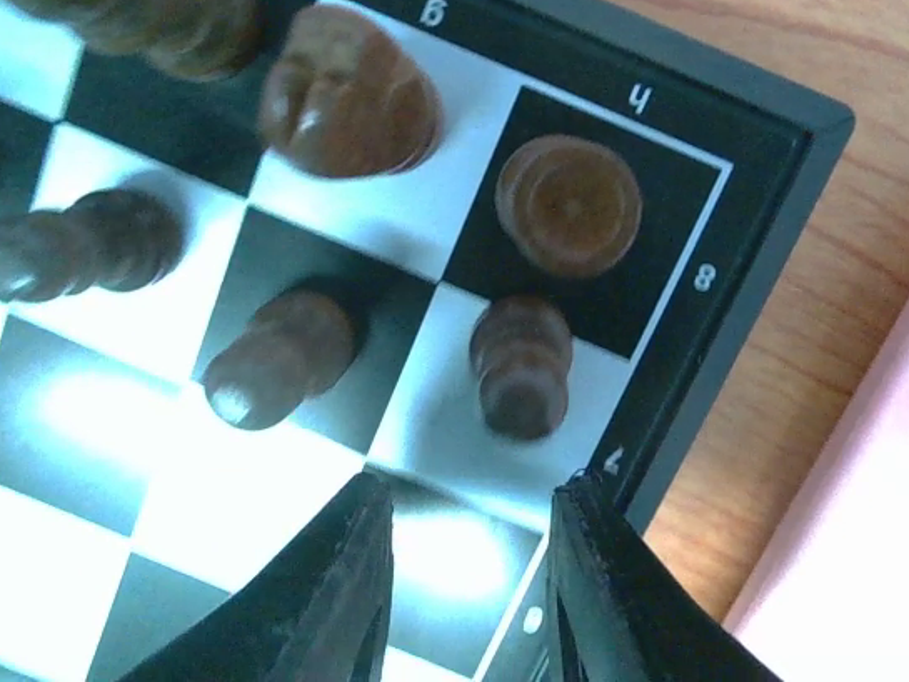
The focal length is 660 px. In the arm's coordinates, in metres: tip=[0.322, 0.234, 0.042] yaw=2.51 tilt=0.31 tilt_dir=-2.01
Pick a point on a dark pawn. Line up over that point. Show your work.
Dark pawn: at (522, 339)
Where the gripper would land: (480, 482)
Offset right in the picture ≈ 0.006 m
Offset up in the picture ≈ 0.028 m
Picture right, in the arm's axes = (cos(yaw), sin(yaw)) = (cos(2.51), sin(2.51)) = (-0.807, 0.590)
Picture up, in the arm's axes = (-sin(yaw), cos(yaw)) = (-0.590, -0.807)
Move = offset right × picture right + offset up × picture up = 0.006 × (-0.807, 0.590) + 0.028 × (-0.590, -0.807) = (-0.021, -0.019) m
New position = tip + move = (0.322, 0.234) + (-0.021, -0.019) = (0.301, 0.215) m
Length of the move = √((-0.021)² + (-0.019)²) = 0.028 m
Lined up already (within 0.02 m)? 0.028 ≥ 0.02, so no
